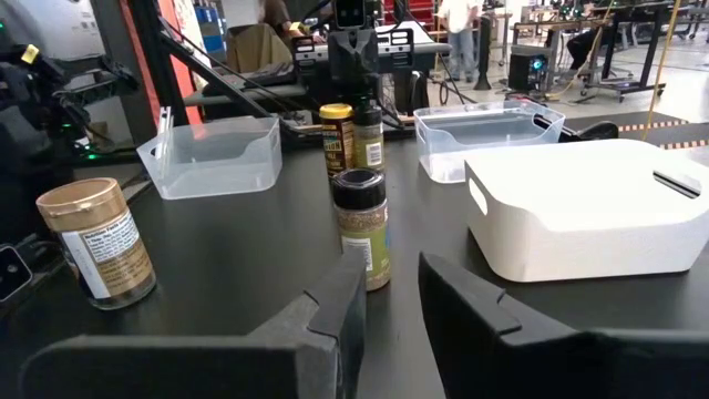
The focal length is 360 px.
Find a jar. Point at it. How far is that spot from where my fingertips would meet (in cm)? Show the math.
Where the fingertips would meet: pixel (396, 263), depth ≈ 10.9 cm
Jar: pixel (84, 211), depth ≈ 29.1 cm
Ahead = object depth - fingertip depth = 29.1 - 10.9 = 18.2 cm
Right of the fingertips ≈ -23.6 cm
Down from the fingertips ≈ -1.1 cm
Distance = √(ahead² + right² + down²) = √(18.2² + (-23.6)² + (-1.1)²) = 29.8 cm
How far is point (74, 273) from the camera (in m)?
0.316
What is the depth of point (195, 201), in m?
0.552
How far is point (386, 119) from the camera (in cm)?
79.6
